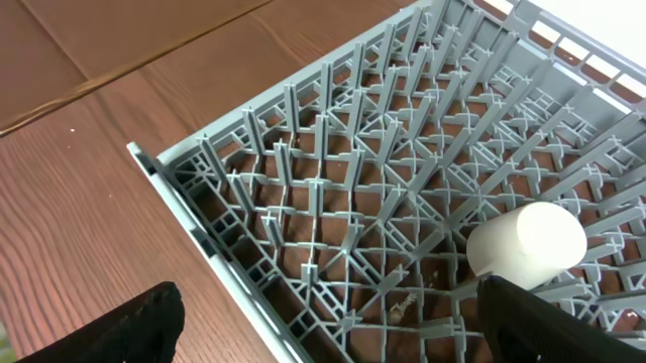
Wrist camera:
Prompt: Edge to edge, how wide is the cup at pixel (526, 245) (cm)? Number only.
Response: 6.7

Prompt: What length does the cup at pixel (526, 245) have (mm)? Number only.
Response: 100

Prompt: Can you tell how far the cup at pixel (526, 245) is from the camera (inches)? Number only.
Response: 10.5

